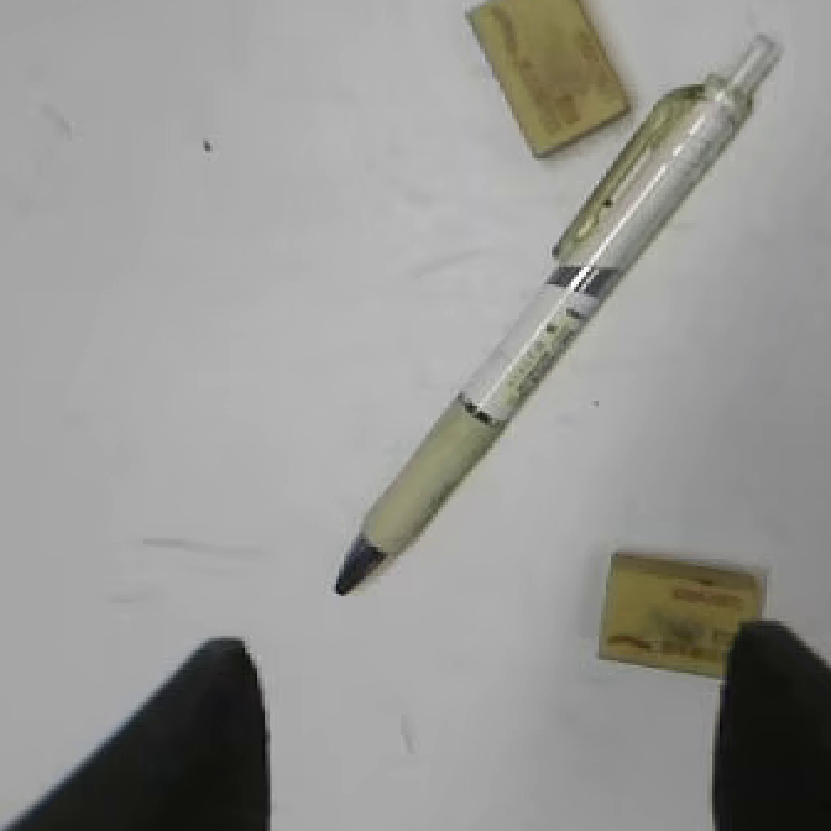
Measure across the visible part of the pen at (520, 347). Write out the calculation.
Real size: about 14.6 cm
Opposite edges: (336, 588), (761, 35)
Size in the image = sqrt((761 - 336)^2 + (588 - 35)^2) = 697 px
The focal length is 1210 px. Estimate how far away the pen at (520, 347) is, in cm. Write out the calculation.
Depth = focal length * real size / size in the image = 1210 * 14.6 / 697 = 25.3 cm
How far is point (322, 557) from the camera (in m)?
0.274
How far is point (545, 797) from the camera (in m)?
0.281
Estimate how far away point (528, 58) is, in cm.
23.4
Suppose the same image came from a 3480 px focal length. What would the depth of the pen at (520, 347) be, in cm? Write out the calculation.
Depth = focal length * real size / size in the image = 3480 * 14.6 / 697 = 72.9 cm
